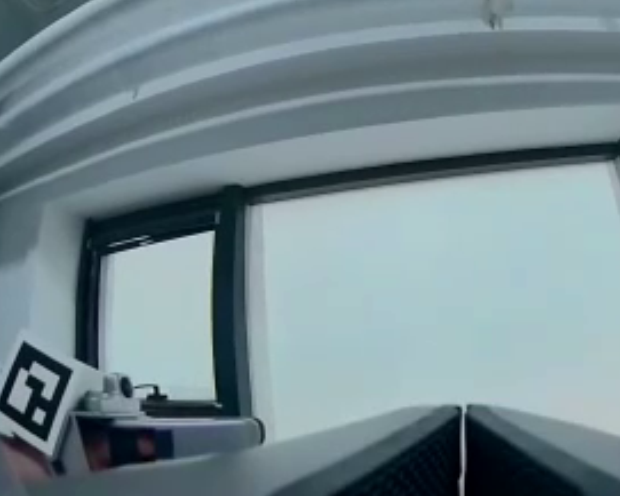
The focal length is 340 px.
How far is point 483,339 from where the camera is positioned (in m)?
1.10

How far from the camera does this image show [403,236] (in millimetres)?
1310

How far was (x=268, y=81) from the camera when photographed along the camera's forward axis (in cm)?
125.8

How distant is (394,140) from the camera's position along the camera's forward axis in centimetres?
116.4

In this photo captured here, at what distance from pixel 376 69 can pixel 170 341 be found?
137.6cm

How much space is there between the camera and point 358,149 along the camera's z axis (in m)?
1.24

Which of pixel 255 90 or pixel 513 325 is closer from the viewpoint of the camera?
pixel 513 325

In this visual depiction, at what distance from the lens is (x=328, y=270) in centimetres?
139.4

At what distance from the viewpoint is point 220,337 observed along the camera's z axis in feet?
4.59

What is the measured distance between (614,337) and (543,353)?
293mm

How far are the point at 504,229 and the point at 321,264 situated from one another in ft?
2.40

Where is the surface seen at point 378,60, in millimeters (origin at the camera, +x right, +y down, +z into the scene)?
(194, -648, 1114)

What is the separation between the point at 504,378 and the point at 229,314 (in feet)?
3.44

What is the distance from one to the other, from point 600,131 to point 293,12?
1159 mm

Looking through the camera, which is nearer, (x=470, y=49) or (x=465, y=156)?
(x=470, y=49)

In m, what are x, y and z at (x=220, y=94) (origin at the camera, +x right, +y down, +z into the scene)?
(-0.363, -0.562, 1.341)

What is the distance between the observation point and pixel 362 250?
136.1cm

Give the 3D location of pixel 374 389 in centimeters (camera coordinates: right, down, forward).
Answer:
(20.3, 51.5, 121.5)

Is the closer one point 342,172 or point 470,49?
point 470,49

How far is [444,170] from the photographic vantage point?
49.52 inches

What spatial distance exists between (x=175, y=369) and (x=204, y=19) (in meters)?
1.30
